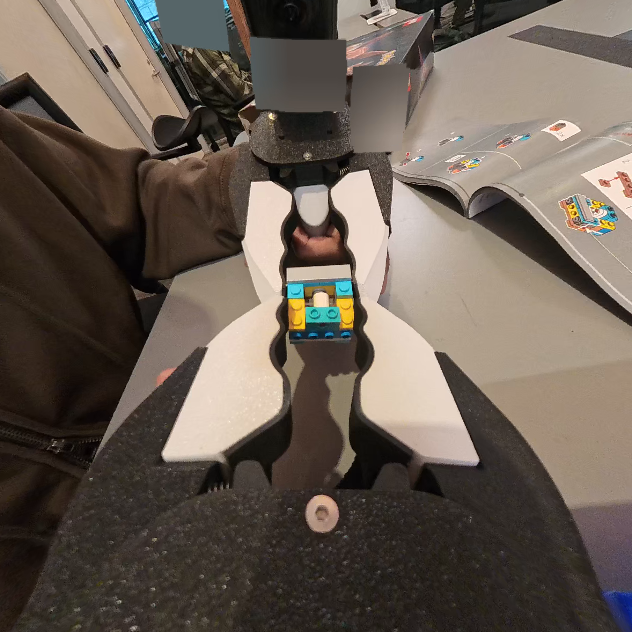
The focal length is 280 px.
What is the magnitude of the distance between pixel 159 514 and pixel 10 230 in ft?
0.95

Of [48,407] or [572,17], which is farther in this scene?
[572,17]

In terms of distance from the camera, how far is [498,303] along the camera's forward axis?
0.620ft

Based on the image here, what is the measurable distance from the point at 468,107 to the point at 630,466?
44.4cm

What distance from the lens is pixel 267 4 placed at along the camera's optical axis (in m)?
0.13

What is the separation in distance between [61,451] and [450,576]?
0.937 feet

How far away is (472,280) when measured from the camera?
0.21 meters

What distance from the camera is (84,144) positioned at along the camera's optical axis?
298mm

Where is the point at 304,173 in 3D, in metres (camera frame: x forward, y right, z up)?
(0.182, -0.007, 0.091)

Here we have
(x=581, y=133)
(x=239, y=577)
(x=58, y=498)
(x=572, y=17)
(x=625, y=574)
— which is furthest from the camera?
(x=572, y=17)

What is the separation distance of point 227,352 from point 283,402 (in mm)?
28

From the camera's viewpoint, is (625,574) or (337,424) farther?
(337,424)

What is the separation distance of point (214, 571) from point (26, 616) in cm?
2.8

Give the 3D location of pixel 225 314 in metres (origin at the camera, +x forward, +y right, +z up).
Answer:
(0.278, -0.088, 0.001)

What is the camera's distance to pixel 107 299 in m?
0.29

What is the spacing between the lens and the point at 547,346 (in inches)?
6.36

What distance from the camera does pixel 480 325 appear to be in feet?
0.60

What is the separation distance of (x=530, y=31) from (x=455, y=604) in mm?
780

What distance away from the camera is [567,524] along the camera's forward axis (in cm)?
5.2

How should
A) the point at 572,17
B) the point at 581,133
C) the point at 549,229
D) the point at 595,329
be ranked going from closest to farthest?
1. the point at 595,329
2. the point at 549,229
3. the point at 581,133
4. the point at 572,17

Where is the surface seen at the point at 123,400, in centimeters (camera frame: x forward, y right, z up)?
(24.8, -16.6, -7.4)

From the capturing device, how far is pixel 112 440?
66 millimetres

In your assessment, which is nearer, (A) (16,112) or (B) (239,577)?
(B) (239,577)
